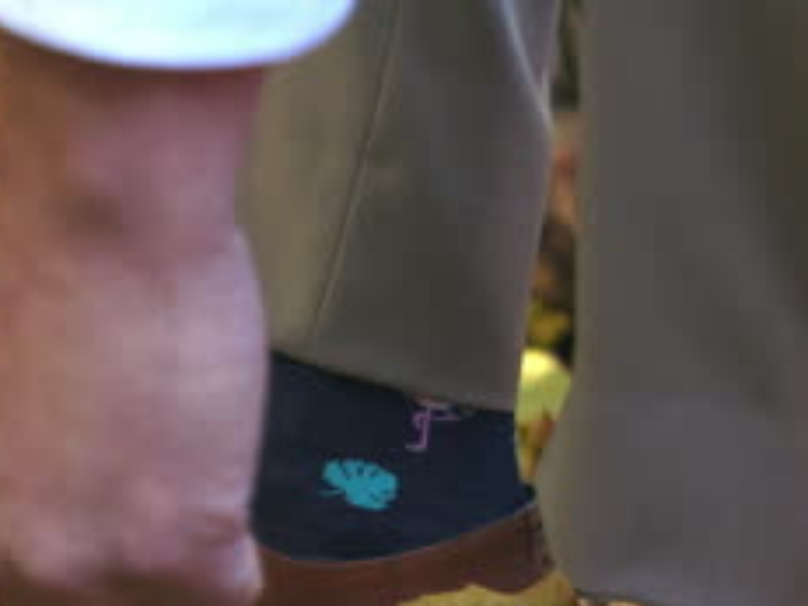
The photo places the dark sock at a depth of 35.6 in.
